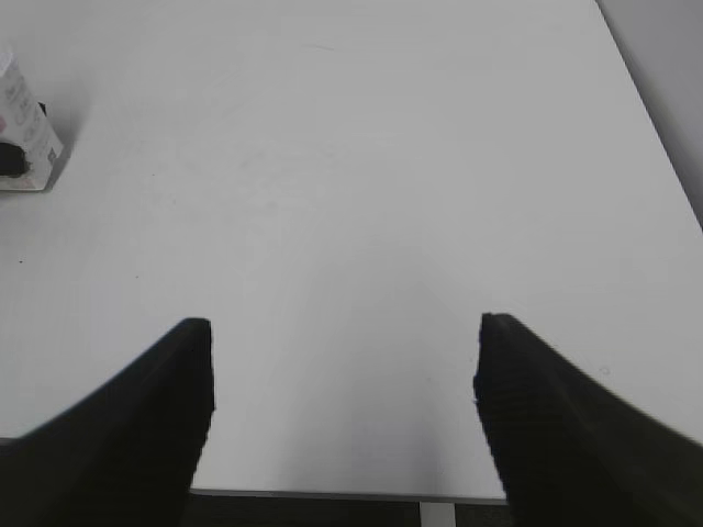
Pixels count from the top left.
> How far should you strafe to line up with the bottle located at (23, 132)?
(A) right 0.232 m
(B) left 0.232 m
B
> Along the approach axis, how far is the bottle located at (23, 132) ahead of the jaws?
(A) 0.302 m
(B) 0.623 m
A
